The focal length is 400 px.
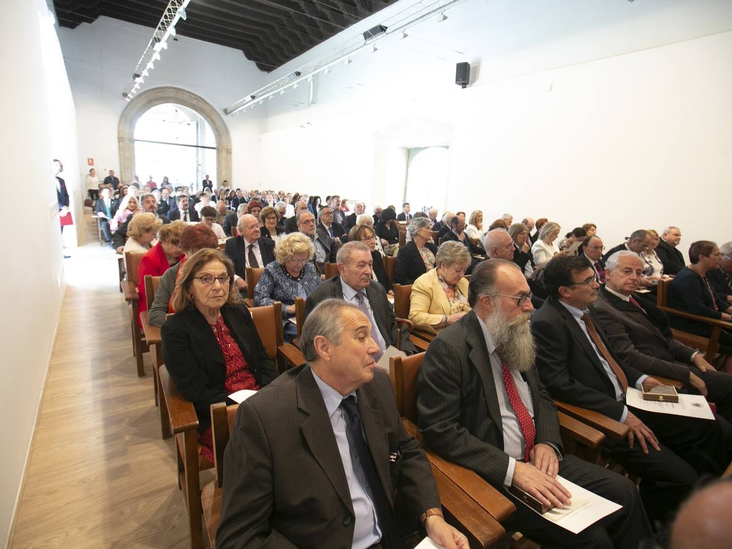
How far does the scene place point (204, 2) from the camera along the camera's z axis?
13087 mm

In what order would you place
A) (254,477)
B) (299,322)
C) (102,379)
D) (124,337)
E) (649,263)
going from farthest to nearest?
(649,263) → (124,337) → (102,379) → (299,322) → (254,477)

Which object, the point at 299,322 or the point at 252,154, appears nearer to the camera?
the point at 299,322

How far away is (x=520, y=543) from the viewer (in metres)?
1.82

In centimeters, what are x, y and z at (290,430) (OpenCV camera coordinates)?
(-23, 47, 119)

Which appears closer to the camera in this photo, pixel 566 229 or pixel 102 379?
pixel 102 379

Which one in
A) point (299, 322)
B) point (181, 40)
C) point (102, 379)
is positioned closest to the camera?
point (299, 322)

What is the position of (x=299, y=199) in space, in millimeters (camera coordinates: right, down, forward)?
(-1434, -1621, 8658)

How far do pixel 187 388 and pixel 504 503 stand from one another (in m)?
1.45

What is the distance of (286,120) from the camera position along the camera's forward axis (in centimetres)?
1827

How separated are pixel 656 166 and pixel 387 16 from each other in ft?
29.1

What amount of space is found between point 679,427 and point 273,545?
7.48 ft

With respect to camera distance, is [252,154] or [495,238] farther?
[252,154]

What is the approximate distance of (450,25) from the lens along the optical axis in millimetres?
10151

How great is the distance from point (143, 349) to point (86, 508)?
5.96 ft

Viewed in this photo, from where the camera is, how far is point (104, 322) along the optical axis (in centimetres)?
465

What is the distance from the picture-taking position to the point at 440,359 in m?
1.74

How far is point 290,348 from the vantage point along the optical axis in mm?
2551

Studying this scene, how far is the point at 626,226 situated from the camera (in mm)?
7251

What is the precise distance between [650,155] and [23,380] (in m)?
8.69

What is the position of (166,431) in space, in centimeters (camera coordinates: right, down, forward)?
(-133, 105, 265)

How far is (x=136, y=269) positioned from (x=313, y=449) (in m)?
3.65

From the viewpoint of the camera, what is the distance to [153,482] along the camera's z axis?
2289 mm
